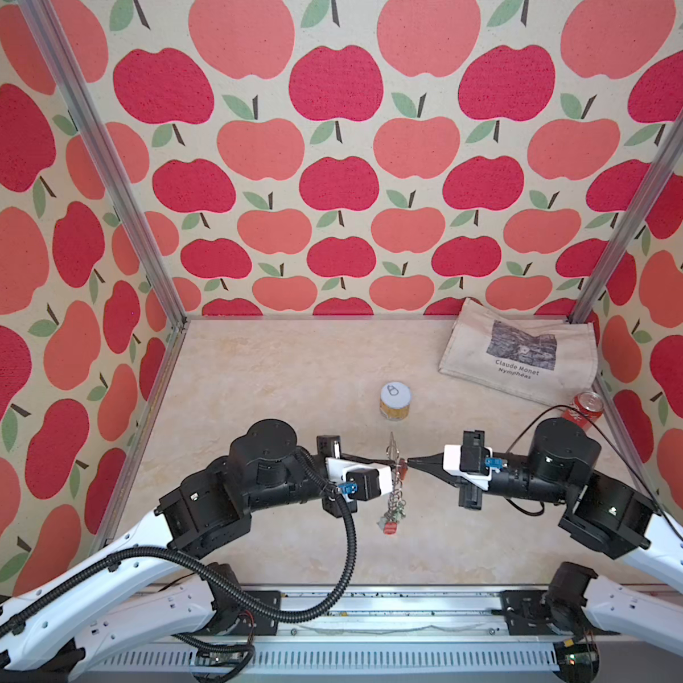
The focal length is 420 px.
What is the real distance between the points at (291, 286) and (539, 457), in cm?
88.5
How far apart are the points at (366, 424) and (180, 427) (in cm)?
45.1
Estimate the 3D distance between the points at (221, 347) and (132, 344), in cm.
22.3
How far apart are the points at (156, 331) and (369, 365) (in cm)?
60.8
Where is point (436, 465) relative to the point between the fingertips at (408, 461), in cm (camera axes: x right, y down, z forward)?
3.4, -0.3, -3.2
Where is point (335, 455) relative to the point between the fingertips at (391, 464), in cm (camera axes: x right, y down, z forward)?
-7.7, -2.7, -6.2
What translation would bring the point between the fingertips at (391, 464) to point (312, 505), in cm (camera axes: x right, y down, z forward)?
-10.8, 3.8, -5.8
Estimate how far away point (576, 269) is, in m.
1.147
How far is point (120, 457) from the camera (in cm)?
99.7
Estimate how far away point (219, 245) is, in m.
1.099
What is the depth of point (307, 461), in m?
0.532
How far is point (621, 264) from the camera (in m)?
1.091
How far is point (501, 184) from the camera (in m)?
0.982
